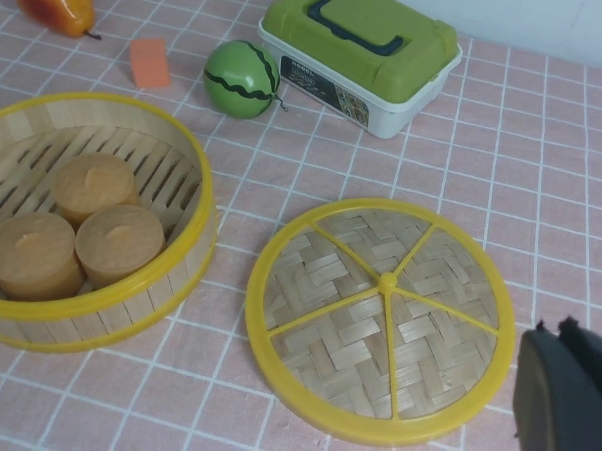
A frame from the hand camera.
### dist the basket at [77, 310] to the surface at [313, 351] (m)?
0.172 m

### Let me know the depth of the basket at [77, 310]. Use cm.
41.1 cm

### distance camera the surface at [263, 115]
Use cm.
63.2 cm

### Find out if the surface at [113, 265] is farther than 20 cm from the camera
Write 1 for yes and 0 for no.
1

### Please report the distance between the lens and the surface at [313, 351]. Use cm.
43.6 cm

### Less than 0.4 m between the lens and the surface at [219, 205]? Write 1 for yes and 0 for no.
0

